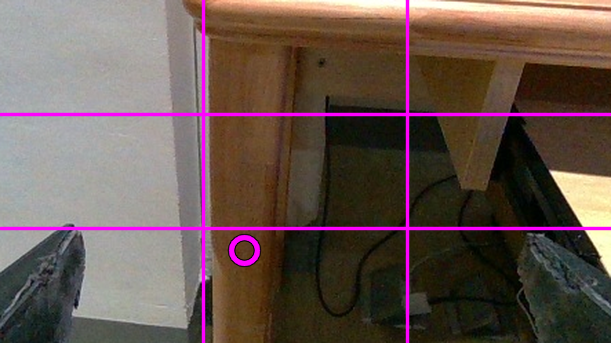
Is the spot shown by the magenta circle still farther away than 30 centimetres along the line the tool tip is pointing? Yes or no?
No.
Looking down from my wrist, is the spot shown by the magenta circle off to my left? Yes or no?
Yes.
